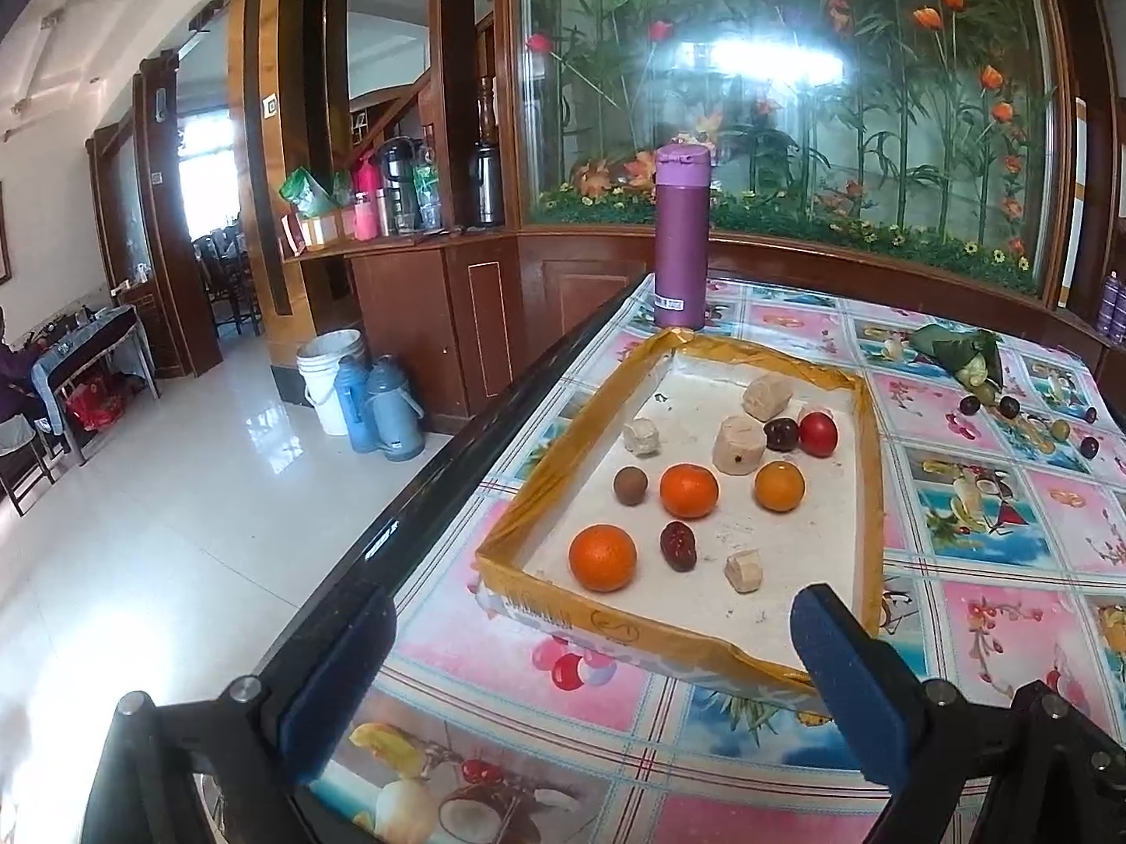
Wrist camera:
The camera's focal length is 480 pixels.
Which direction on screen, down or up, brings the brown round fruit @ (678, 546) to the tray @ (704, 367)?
up
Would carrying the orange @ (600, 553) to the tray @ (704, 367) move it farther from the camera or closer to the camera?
farther
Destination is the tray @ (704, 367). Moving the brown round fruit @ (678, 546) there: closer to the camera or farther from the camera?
farther
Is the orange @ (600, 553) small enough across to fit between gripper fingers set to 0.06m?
yes
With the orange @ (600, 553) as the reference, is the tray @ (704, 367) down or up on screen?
up
